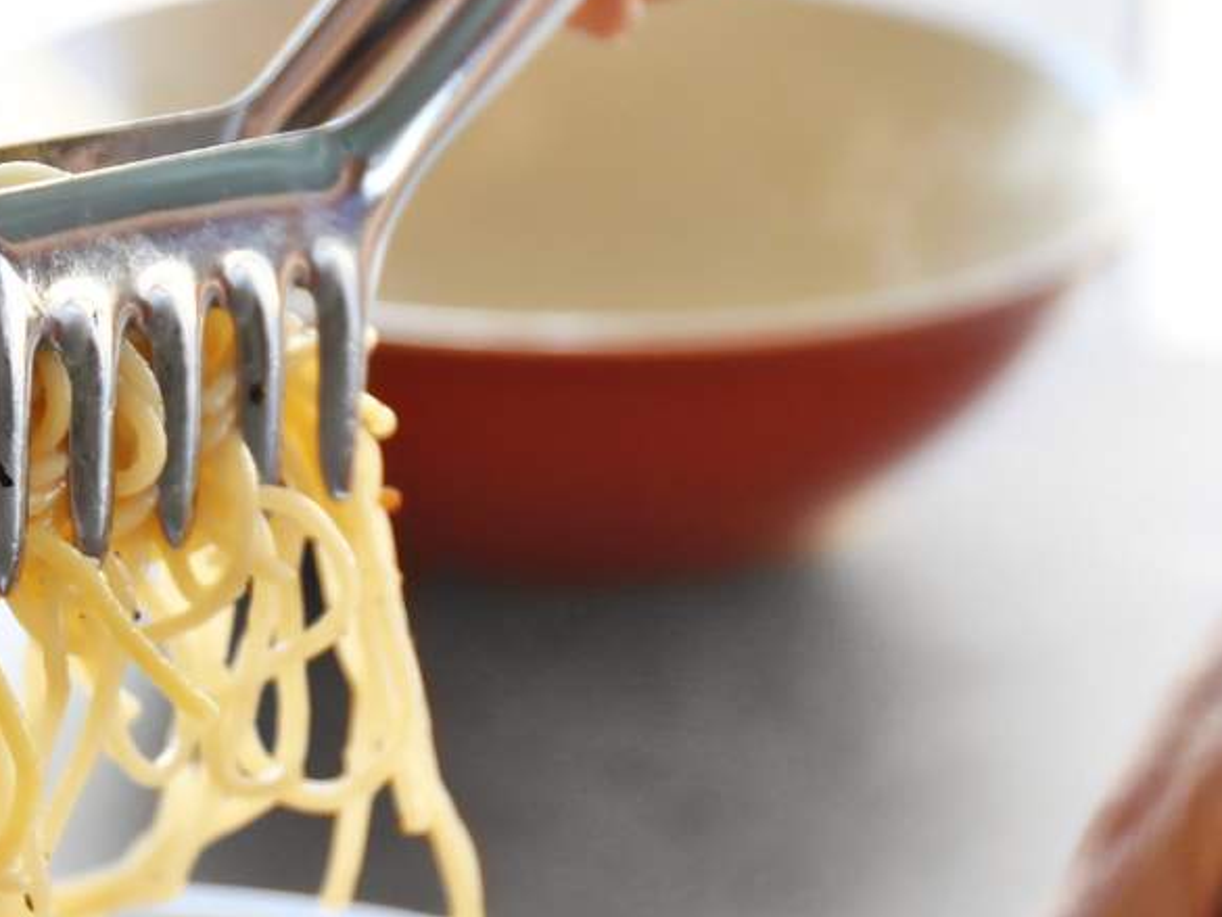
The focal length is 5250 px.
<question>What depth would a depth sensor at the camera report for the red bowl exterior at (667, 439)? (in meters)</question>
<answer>0.870 m</answer>
